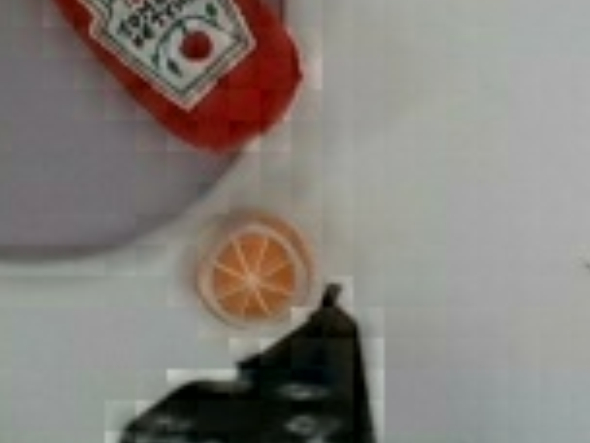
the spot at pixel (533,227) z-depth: 56.4 centimetres
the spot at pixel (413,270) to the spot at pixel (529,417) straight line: 8.7 centimetres
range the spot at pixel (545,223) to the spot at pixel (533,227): 0.6 centimetres
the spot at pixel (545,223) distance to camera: 56.4 centimetres
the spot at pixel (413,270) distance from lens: 56.2 centimetres
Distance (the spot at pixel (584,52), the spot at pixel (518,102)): 4.0 centimetres
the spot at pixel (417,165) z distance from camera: 56.0 centimetres
